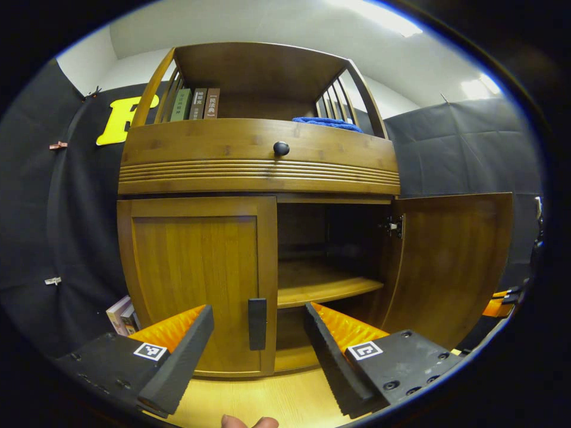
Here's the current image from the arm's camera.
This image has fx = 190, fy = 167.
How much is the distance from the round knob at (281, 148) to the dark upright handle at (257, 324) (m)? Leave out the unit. 0.331
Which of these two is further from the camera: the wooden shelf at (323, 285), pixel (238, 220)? wooden shelf at (323, 285)
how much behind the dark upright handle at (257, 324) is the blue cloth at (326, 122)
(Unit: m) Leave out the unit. 0.150
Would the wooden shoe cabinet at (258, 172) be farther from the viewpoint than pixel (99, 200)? nope
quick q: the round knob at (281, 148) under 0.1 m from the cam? nope
